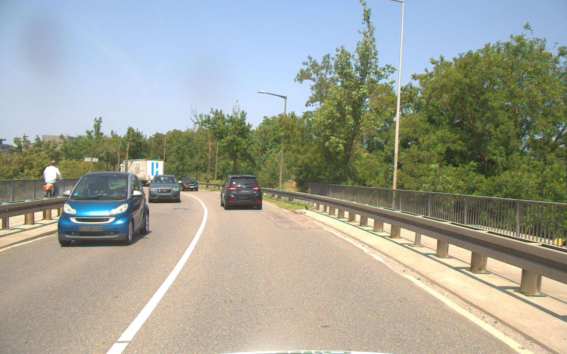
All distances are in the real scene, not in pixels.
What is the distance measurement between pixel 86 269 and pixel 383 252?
5.38 metres

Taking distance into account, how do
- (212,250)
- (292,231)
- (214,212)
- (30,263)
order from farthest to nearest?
(214,212) > (292,231) > (212,250) > (30,263)

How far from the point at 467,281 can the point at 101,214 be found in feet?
25.7

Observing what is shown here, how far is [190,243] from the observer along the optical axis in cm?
1058

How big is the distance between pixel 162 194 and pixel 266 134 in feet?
109

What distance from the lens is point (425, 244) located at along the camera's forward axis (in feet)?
33.0

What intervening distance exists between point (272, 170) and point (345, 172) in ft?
85.7

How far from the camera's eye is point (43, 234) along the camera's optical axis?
11.6 metres

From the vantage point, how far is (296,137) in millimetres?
34119

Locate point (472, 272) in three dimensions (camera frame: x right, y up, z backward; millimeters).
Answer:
(2790, -1413, -7201)

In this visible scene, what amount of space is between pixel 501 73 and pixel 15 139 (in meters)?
64.5

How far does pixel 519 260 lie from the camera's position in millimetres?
5832

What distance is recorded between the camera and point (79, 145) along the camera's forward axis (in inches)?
2884

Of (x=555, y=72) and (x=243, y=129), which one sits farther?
(x=243, y=129)

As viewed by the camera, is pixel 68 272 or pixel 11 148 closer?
pixel 68 272

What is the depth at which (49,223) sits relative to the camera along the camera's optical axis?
13466 millimetres

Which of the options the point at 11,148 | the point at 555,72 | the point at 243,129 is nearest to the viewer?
the point at 555,72

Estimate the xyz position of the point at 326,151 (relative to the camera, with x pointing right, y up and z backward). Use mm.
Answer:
(2342, 1324, -28960)

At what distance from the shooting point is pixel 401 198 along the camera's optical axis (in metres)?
18.2

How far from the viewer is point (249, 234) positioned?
12.2 m

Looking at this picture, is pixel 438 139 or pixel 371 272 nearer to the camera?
pixel 371 272

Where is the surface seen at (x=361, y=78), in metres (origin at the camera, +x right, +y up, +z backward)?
(4.24, 5.31, -27.73)

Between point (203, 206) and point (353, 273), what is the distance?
17741 millimetres
